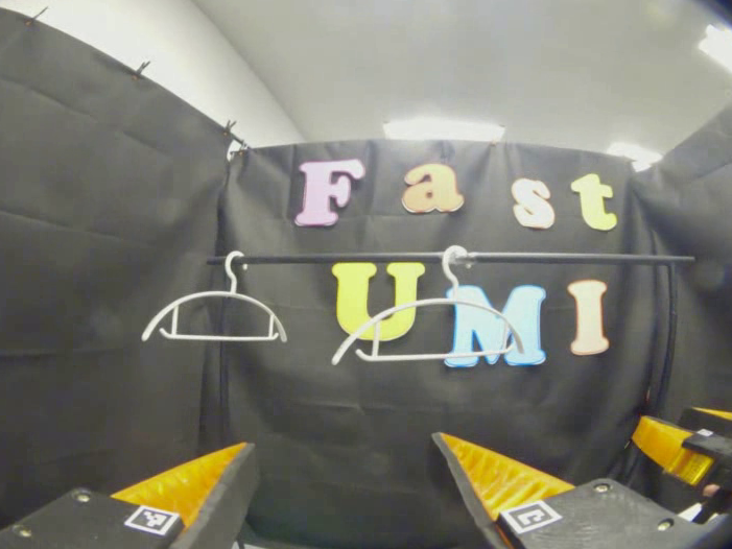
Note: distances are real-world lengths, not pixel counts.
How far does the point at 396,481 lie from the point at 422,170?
1.40 meters

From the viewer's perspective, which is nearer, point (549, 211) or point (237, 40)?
point (549, 211)

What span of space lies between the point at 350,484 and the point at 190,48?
2.80 meters

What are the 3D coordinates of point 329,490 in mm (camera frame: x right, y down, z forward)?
(-124, 966, 1056)

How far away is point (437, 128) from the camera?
2794mm

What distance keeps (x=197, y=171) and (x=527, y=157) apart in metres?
1.42

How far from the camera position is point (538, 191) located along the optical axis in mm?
1159

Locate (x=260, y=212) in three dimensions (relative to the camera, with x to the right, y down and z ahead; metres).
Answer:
(-0.470, -0.320, 1.423)

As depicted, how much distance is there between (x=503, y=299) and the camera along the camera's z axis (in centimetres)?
111.0

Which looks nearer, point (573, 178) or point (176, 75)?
point (573, 178)

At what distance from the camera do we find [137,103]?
35.76 inches

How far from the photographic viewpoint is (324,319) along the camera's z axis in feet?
4.06

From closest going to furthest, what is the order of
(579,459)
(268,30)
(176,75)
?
(579,459) → (176,75) → (268,30)

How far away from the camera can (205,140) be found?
131.5 cm

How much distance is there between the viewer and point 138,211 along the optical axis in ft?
3.18

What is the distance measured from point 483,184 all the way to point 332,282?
74.3 centimetres

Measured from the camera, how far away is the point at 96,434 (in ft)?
2.22
